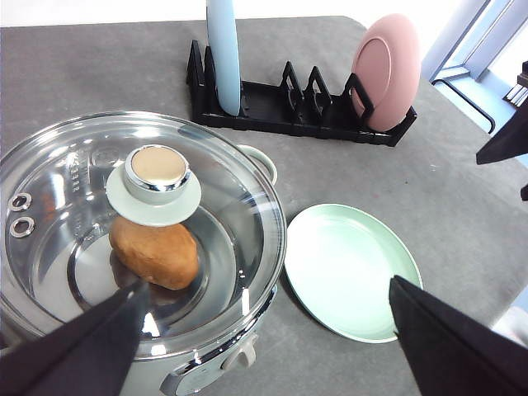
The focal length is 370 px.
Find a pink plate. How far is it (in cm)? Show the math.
Location: (384, 71)
Edge pixels: (382, 17), (391, 128)
Size in the image = sqrt((391 - 382)^2 + (128 - 17)^2) = 111 px
True size: about 19.1 cm
Distance from the camera = focal length * true size / size in the image = 370 * 19.1 / 111 = 63.7 cm
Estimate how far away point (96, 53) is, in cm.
64.8
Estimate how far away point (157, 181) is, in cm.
27.4
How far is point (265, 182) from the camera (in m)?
0.393
